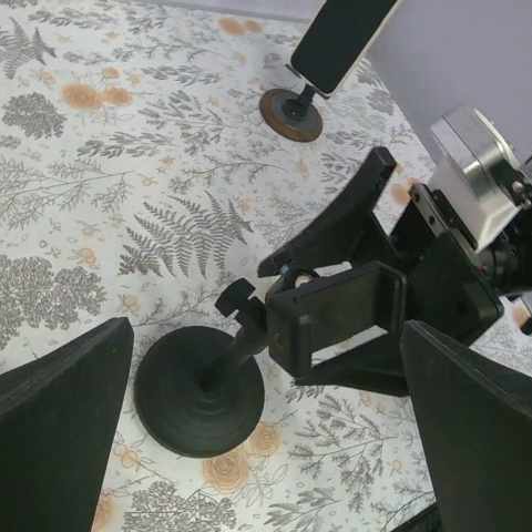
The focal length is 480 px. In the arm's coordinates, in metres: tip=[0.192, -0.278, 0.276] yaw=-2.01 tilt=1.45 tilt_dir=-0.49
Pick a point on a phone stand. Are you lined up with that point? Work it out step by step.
Phone stand: at (200, 381)
Going straight down, the gripper lands at: (127, 472)
Gap right in the picture ≈ 0.045 m
Gap up in the picture ≈ 0.071 m
Picture right, in the arm's axes = (cos(yaw), sin(yaw)) = (cos(-2.01), sin(-2.01)) = (-0.425, -0.905)
Picture up, in the arm's axes = (-sin(yaw), cos(yaw)) = (0.905, -0.425)
Move = gap right × picture right + gap up × picture up = 0.045 × (-0.425, -0.905) + 0.071 × (0.905, -0.425) = (0.045, -0.071) m
Goal = tip + move = (0.192, -0.278) + (0.045, -0.071) = (0.237, -0.349) m
Length of the move = √(0.045² + (-0.071)²) = 0.084 m
Lined up (within 0.02 m)? 0.084 ≥ 0.02, so no
